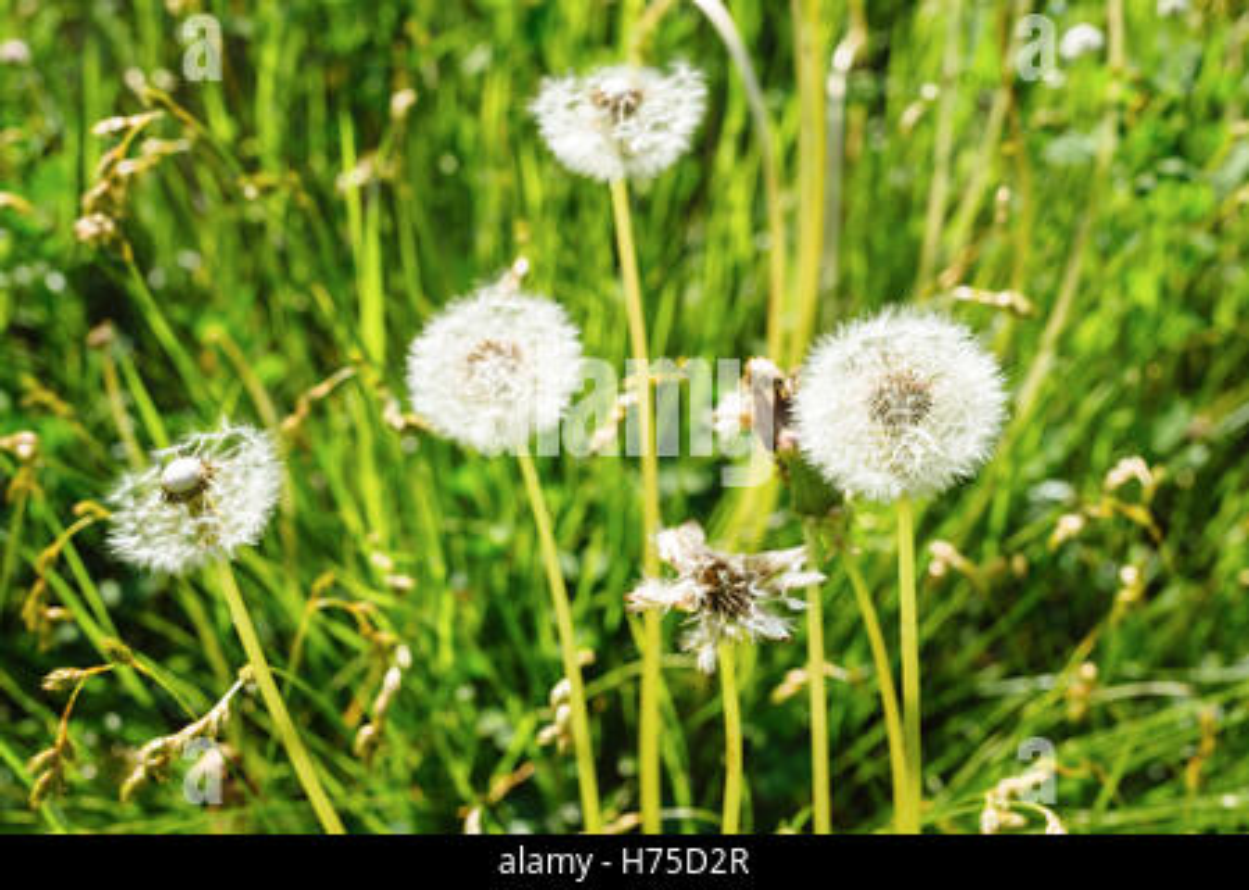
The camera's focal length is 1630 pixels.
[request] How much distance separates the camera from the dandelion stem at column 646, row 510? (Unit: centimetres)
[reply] 38.5 centimetres
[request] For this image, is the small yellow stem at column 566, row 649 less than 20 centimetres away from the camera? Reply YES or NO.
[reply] NO
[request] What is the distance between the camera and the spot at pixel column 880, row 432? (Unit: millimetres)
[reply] 347 millimetres
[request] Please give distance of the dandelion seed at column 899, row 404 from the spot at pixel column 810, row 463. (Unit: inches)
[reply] 0.9 inches
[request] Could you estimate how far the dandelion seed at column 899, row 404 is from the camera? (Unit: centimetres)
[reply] 35.0 centimetres
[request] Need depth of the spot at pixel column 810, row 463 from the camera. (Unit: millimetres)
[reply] 347 millimetres
